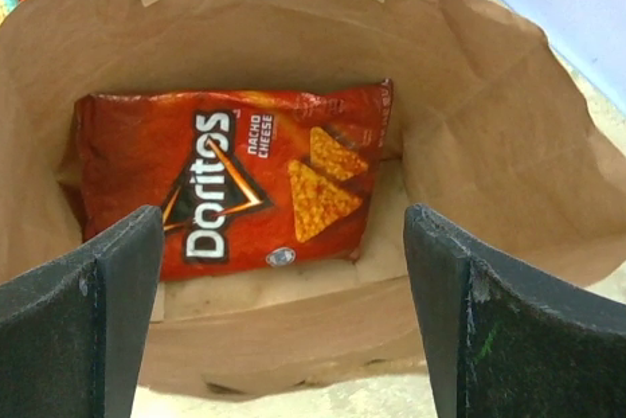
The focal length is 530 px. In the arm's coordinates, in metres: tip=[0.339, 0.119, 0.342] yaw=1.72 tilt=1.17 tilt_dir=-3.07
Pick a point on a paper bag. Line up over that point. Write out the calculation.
Paper bag: at (493, 98)
Going straight down, the gripper lands at: (221, 276)
Gap right in the image ≈ 0.158 m
Gap up in the image ≈ 0.100 m
Image right, in the arm's axes = (cos(yaw), sin(yaw)) = (cos(1.72), sin(1.72)) = (-0.149, 0.989)
Image up, in the arm's axes = (-sin(yaw), cos(yaw)) = (-0.989, -0.149)
Move = gap right * image right + gap up * image up = 0.158 * (-0.149, 0.989) + 0.100 * (-0.989, -0.149) = (-0.122, 0.141) m
Goal = tip + move = (0.339, 0.119) + (-0.122, 0.141) = (0.217, 0.260) m
Length of the move = sqrt((-0.122)^2 + 0.141^2) = 0.186 m
Lined up already (within 0.02 m)? 0.186 >= 0.02, so no
